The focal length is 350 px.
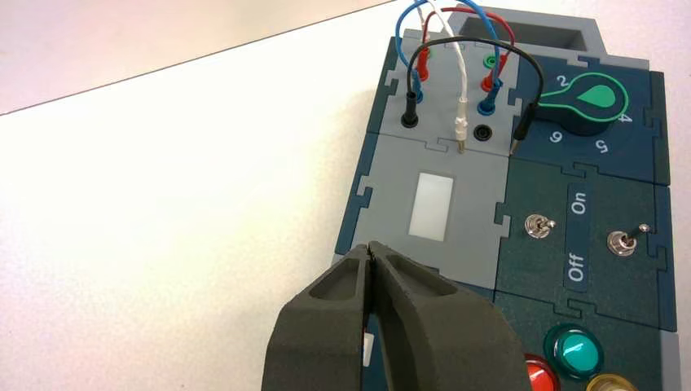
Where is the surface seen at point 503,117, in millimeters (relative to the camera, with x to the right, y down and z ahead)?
(122, -62, 269)

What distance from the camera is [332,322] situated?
3.01 inches

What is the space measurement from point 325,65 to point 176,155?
18.6 cm

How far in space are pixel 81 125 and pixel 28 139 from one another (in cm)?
5.8

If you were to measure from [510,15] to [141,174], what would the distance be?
14.99 inches

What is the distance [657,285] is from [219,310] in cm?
32.2

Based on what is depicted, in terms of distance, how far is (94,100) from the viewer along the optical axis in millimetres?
394

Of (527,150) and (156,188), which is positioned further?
(156,188)

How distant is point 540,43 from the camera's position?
1.008 ft

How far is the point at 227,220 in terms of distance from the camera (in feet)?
1.100

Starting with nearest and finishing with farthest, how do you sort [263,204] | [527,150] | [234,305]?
1. [527,150]
2. [234,305]
3. [263,204]

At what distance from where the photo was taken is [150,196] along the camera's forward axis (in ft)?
1.143

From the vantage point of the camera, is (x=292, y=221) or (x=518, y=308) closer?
(x=518, y=308)

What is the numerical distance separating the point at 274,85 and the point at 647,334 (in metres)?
0.376

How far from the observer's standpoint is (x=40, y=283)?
325 millimetres

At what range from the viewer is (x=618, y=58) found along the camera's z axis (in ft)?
0.918

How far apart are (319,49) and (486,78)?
202 millimetres

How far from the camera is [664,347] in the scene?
0.689 ft

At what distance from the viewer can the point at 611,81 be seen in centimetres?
25.0

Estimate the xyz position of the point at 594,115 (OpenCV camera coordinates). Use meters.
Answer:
(0.172, -0.058, 0.242)

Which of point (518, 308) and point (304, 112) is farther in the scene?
point (304, 112)

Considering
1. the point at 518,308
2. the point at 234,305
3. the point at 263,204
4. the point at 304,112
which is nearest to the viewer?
the point at 518,308

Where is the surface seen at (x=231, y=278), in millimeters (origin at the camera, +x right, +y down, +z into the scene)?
(-102, 73, 317)
